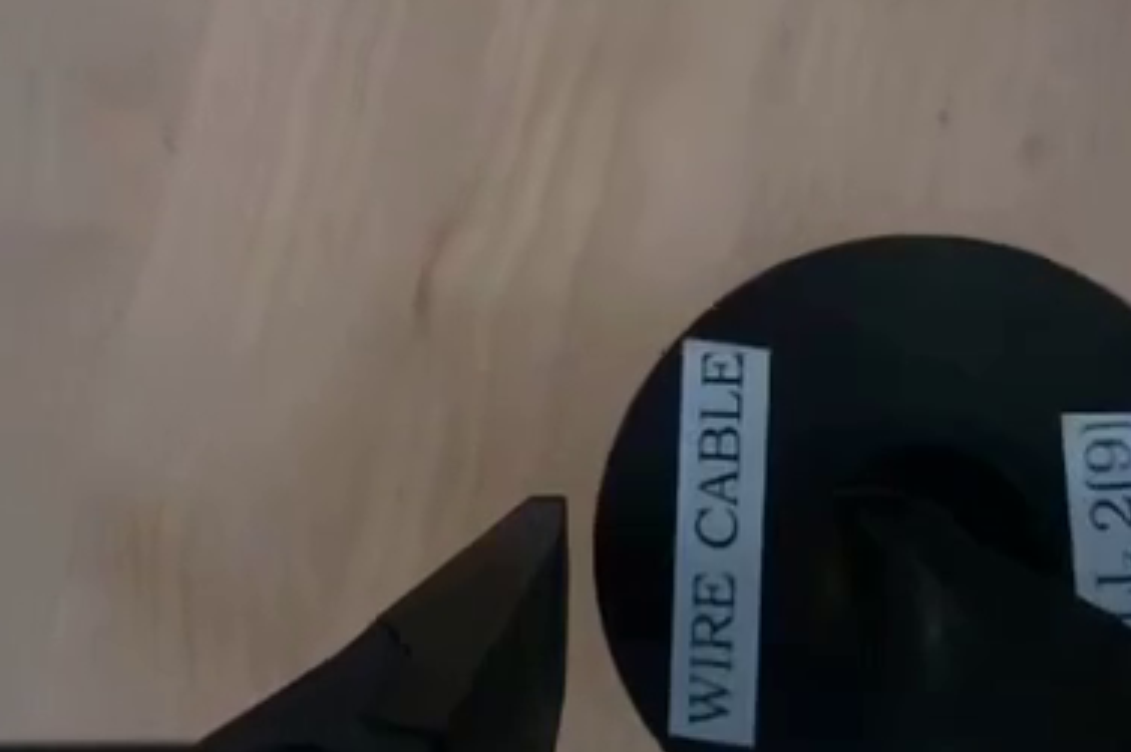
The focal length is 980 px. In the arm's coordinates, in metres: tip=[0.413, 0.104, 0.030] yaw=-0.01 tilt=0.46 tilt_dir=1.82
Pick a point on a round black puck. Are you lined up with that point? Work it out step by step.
Round black puck: pixel (915, 335)
Going straight down, the gripper lands at: (713, 544)
Gap right in the image ≈ 0.023 m
Gap up in the image ≈ 0.023 m
Image right, in the arm's axes = (cos(yaw), sin(yaw)) = (cos(-0.01), sin(-0.01)) = (1.000, -0.010)
Image up, in the arm's axes = (-sin(yaw), cos(yaw)) = (0.010, 1.000)
Move = gap right × image right + gap up × image up = 0.023 × (1.000, -0.010) + 0.023 × (0.010, 1.000) = (0.023, 0.023) m
New position = tip + move = (0.413, 0.104) + (0.023, 0.023) = (0.436, 0.127) m
Length of the move = √(0.023² + 0.023²) = 0.033 m
Lined up (within 0.02 m)? 0.033 ≥ 0.02, so no
